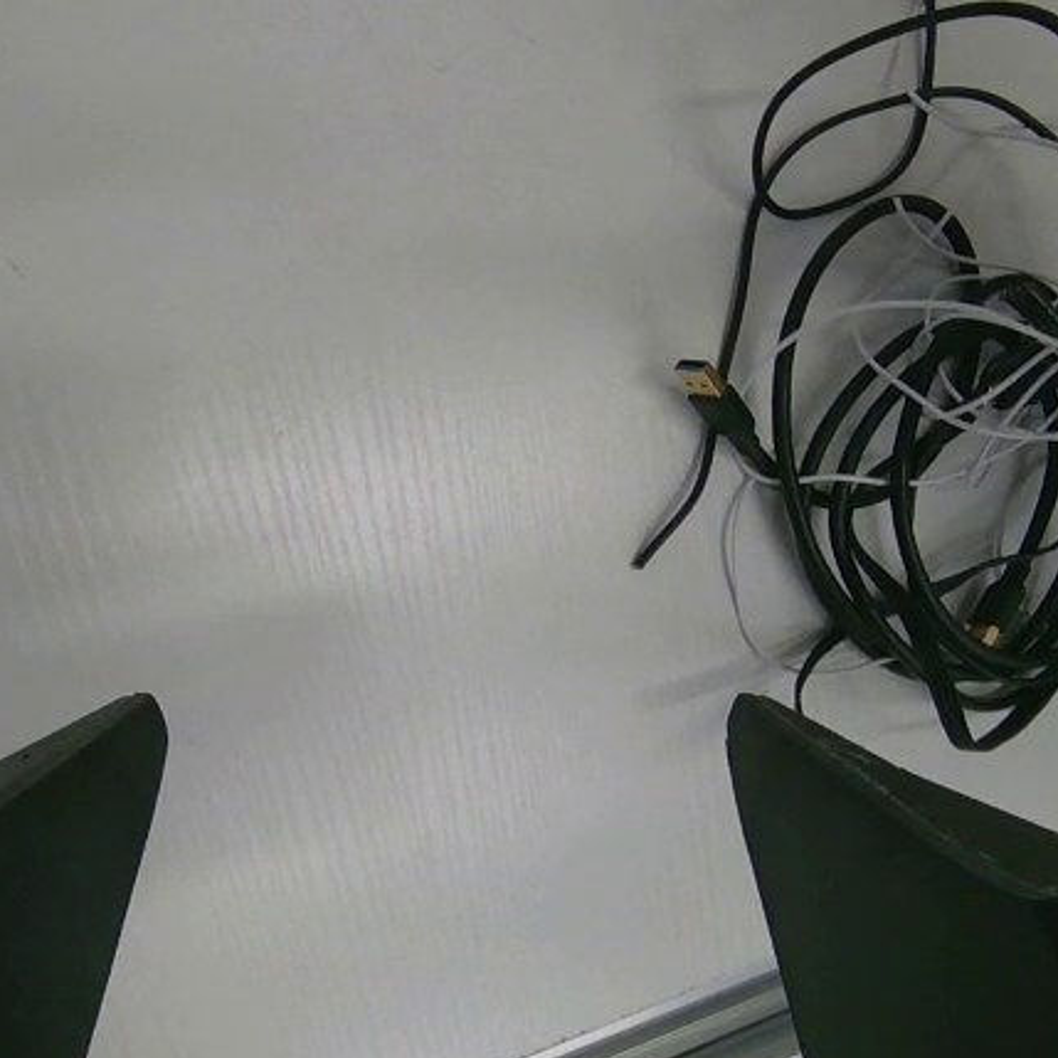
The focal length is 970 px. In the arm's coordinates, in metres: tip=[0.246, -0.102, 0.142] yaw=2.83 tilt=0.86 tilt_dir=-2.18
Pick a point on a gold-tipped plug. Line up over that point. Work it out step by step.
Gold-tipped plug: pixel (706, 381)
Going straight down, the gripper lands at: (299, 632)
Error right in the picture: about 0.122 m
Error up in the picture: about 0.074 m
Picture right, in the arm's axes = (cos(yaw), sin(yaw)) = (cos(2.83), sin(2.83)) = (-0.952, 0.307)
Picture up, in the arm's axes = (-sin(yaw), cos(yaw)) = (-0.307, -0.952)
Move = error right * picture right + error up * picture up = 0.122 * (-0.952, 0.307) + 0.074 * (-0.307, -0.952) = (-0.139, -0.033) m
Goal = tip + move = (0.246, -0.102) + (-0.139, -0.033) = (0.107, -0.135) m
Distance to move = sqrt((-0.139)^2 + (-0.033)^2) = 0.143 m
Lined up before the move (within 0.02 m)? 0.143 >= 0.02, so no
